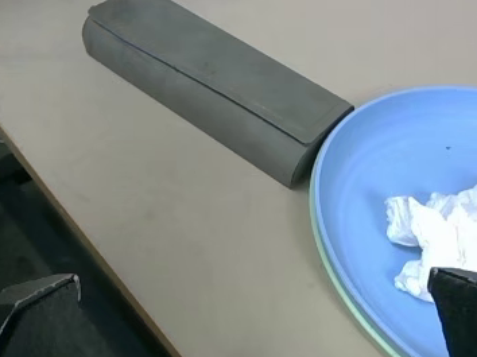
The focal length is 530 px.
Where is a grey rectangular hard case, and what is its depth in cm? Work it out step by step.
Position in the image: (212, 78)
Edges: (182, 118), (235, 38)
Size in the image = sqrt((235 - 182)^2 + (118 - 38)^2) = 96 px
True size ≈ 5.4 cm
Distance = focal length * true size / size in the image = 530 * 5.4 / 96 = 29.8 cm
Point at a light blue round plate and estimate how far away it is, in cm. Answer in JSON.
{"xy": [469, 166], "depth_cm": 27.4}
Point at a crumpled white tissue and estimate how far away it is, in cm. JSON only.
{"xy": [474, 228], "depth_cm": 22.3}
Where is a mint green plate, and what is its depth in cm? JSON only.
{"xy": [377, 337], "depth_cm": 20.8}
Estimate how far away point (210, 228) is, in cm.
25.3
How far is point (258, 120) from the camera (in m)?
0.260
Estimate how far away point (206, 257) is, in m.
0.243
